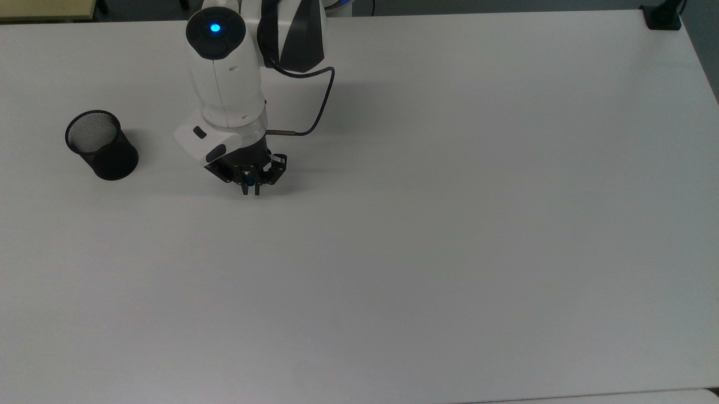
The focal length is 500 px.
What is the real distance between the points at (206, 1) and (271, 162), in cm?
25.7
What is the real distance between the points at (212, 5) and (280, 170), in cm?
27.6
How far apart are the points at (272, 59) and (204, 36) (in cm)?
11.6
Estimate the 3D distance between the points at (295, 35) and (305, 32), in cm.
1.4
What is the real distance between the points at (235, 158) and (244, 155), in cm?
1.6
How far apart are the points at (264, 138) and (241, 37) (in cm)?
19.7
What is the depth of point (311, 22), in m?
0.65
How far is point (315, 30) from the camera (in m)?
0.65
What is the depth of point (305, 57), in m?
0.67
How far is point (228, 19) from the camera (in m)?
0.58
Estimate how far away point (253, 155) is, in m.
0.74
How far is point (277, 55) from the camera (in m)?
0.67
